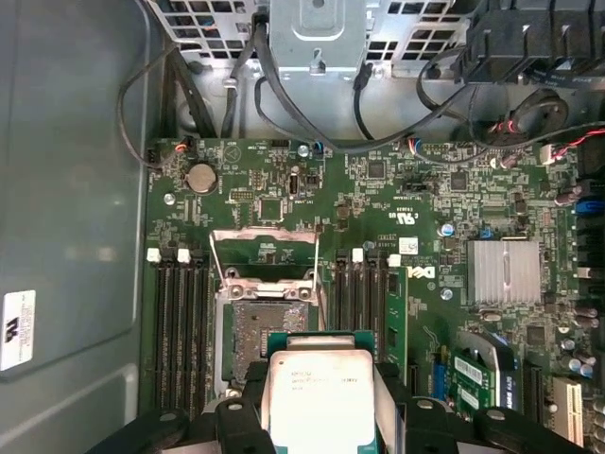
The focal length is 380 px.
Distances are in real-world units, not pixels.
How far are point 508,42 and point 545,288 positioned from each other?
16.4cm

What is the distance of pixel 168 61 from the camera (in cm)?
28.1

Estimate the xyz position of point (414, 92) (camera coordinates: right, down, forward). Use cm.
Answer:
(8.6, -10.5, 28.3)

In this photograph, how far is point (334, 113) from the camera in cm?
28.0

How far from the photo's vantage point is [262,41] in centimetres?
20.1

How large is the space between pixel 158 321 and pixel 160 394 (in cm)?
5.0

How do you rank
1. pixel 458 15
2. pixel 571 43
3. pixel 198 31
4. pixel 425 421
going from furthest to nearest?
1. pixel 198 31
2. pixel 458 15
3. pixel 571 43
4. pixel 425 421

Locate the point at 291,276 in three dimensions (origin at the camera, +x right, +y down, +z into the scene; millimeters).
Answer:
(-6, 31, 261)

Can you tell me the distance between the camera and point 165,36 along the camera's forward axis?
0.259 m

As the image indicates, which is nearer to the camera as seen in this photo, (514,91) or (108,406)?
(108,406)

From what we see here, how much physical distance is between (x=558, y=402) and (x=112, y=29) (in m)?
0.367

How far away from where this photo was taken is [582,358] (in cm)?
24.9

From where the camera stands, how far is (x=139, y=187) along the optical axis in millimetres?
260

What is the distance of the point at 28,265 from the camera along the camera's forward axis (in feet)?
0.518

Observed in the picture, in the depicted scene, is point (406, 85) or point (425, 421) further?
point (406, 85)

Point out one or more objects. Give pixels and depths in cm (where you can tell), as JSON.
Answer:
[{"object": "silver heatsink", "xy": [505, 271], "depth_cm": 25.0}, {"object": "cpu cover", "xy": [264, 234]}]

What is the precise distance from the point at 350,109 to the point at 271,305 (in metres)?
0.154

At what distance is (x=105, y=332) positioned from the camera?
8.62 inches
